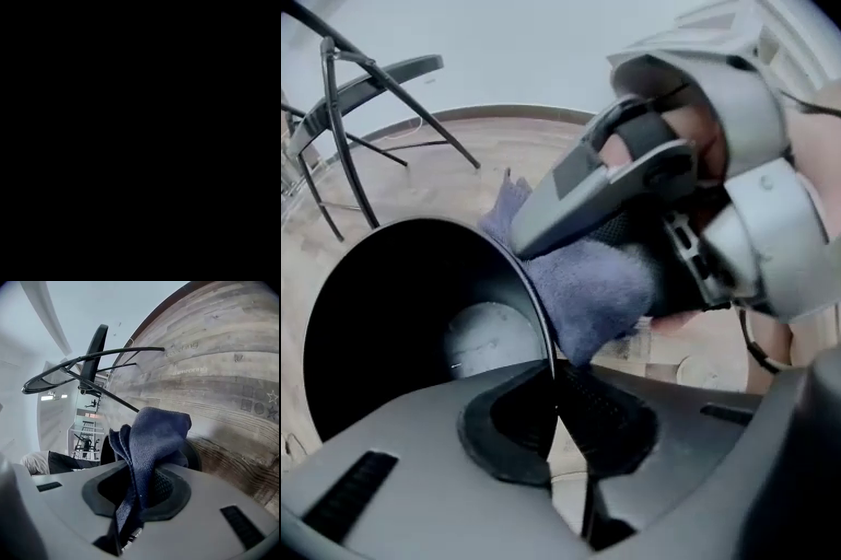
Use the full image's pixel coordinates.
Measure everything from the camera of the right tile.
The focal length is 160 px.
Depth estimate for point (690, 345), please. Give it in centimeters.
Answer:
34.9 cm
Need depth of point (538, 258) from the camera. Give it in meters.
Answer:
0.116 m
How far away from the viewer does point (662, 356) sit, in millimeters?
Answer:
332 mm
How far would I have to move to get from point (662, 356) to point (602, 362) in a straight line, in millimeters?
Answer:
153 mm
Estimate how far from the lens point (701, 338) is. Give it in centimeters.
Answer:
36.0 cm
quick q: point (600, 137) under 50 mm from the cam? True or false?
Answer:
false
